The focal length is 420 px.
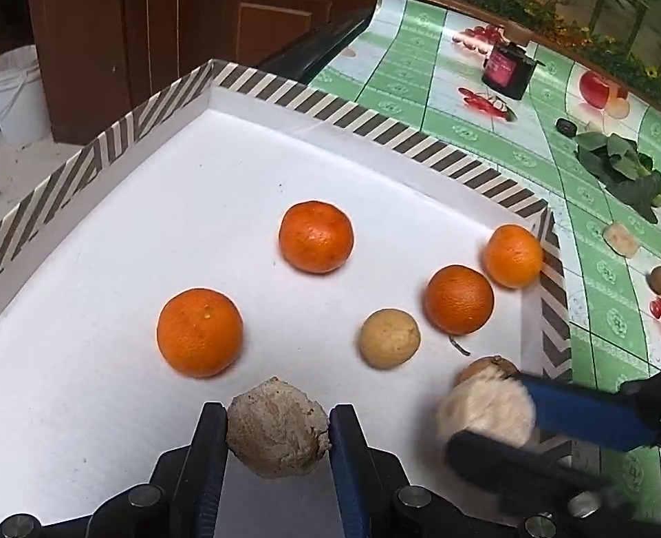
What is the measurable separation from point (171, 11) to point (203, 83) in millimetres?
1200

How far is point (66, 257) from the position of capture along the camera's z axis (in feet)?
0.51

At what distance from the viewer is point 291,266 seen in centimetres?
18.8

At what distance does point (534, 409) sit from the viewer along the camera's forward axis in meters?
0.13

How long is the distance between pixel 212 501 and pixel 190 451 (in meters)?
0.01

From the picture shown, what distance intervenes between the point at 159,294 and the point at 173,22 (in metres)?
1.34

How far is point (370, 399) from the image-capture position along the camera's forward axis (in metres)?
0.16

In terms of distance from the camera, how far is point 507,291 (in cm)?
21.9

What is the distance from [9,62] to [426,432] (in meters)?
1.93

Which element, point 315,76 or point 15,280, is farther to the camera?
point 315,76

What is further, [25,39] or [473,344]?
[25,39]

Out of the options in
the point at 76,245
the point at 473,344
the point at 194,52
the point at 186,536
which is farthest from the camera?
the point at 194,52

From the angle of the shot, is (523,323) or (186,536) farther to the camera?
(523,323)

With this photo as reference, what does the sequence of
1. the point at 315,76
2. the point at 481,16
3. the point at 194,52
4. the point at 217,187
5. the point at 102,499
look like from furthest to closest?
the point at 194,52
the point at 481,16
the point at 315,76
the point at 217,187
the point at 102,499

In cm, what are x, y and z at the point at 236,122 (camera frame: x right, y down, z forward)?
(-5.7, -9.3, 25.1)

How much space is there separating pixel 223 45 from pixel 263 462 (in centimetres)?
141.6

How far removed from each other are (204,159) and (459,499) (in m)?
0.21

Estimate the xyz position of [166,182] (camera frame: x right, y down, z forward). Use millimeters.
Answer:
(-82, -46, 201)

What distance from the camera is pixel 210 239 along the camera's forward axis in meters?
0.19

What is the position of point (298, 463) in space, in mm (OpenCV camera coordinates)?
(-8, 52, 105)

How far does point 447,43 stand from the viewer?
0.52 metres

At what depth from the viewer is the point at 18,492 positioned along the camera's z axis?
95 mm

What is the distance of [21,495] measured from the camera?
0.10 m
